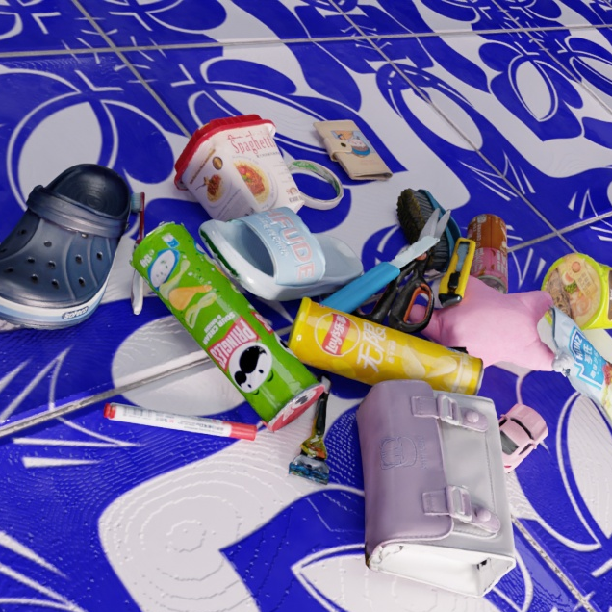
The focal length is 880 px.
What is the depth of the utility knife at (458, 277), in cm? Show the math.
Opposite edges: (466, 237), (446, 307)
True size parallel to the image plane ≈ 9.2 cm
Apparent size = √((466 − 446)² + (307 − 237)²) = 73 px
Depth = focal length × true size ÷ apparent size = 880 × 9.2 ÷ 73 = 110.9 cm
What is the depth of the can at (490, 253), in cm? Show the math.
Opposite edges: (491, 214), (498, 291)
True size parallel to the image plane ≈ 10.8 cm
Apparent size = √((498 − 491)² + (291 − 214)²) = 77 px
Depth = focal length × true size ÷ apparent size = 880 × 10.8 ÷ 77 = 123.4 cm
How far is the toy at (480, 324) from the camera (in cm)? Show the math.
Opposite edges: (422, 331), (554, 359)
True size parallel to the image plane ≈ 16.8 cm
Apparent size = √((554 − 422)² + (359 − 331)²) = 135 px
Depth = focal length × true size ÷ apparent size = 880 × 16.8 ÷ 135 = 109.5 cm
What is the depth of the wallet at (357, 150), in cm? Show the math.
Opposite edges: (314, 122), (391, 176)
True size parallel to the image plane ≈ 13.6 cm
Apparent size = √((391 − 314)² + (176 − 122)²) = 94 px
Depth = focal length × true size ÷ apparent size = 880 × 13.6 ÷ 94 = 127.3 cm
